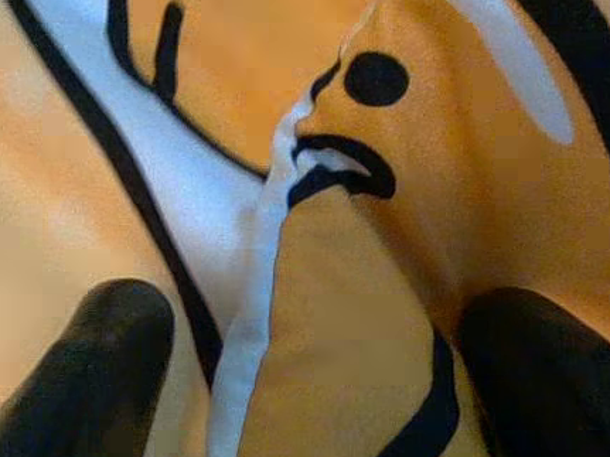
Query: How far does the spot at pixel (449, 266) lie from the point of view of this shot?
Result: about 95 millimetres
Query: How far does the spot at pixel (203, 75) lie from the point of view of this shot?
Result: about 130 millimetres
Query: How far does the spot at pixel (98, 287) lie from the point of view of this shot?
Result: about 91 millimetres
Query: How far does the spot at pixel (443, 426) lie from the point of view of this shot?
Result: about 79 millimetres
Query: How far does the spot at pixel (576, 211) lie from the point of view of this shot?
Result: about 89 millimetres
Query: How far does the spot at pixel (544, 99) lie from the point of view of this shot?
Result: about 89 millimetres
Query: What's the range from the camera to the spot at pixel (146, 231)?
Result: about 116 millimetres
